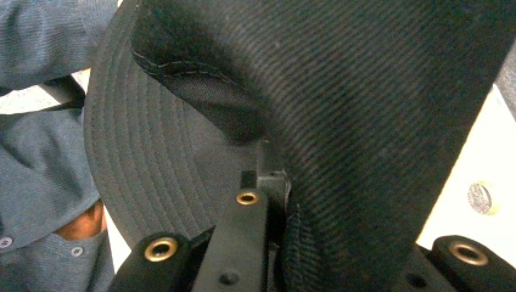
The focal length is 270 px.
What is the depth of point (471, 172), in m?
0.38
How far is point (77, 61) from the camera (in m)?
0.38
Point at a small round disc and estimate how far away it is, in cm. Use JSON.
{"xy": [480, 197], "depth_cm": 36.7}
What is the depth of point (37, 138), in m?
0.40
